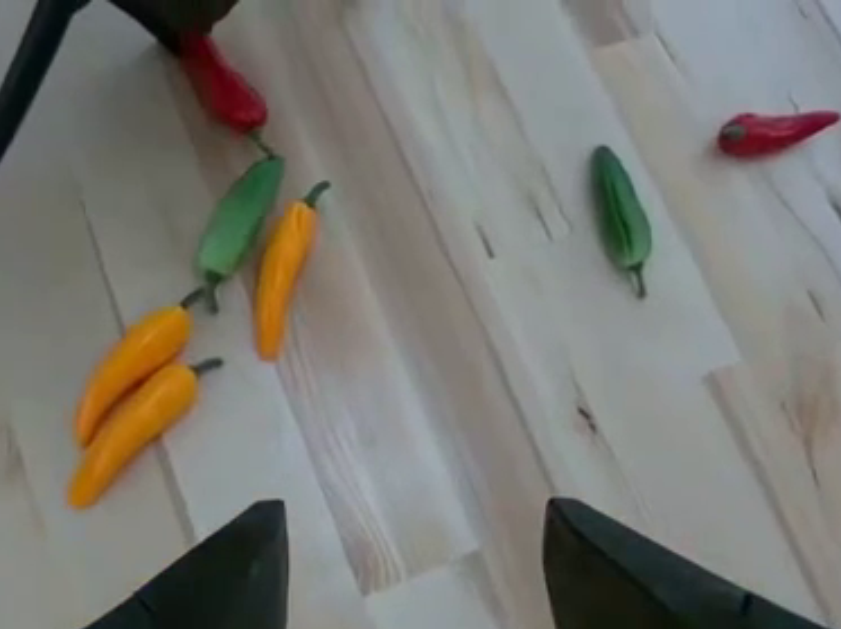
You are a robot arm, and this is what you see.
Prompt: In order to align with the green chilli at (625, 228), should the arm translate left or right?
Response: right

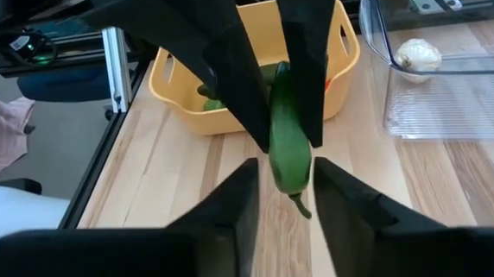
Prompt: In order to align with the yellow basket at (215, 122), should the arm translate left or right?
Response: left

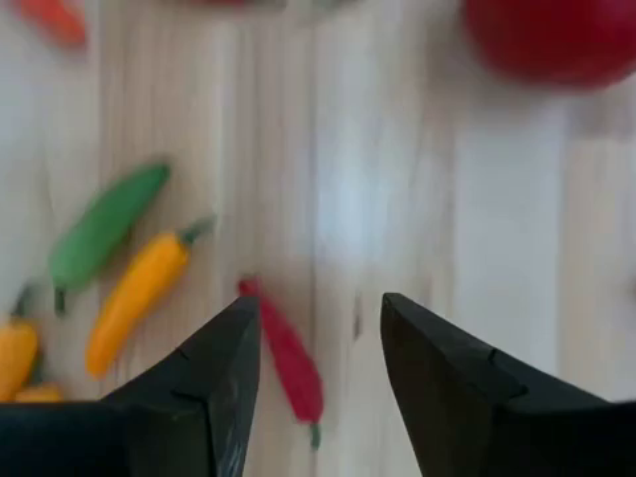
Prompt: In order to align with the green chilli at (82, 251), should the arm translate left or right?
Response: left

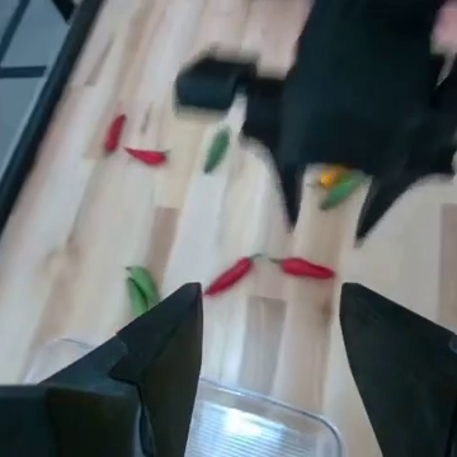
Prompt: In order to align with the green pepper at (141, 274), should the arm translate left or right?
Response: left

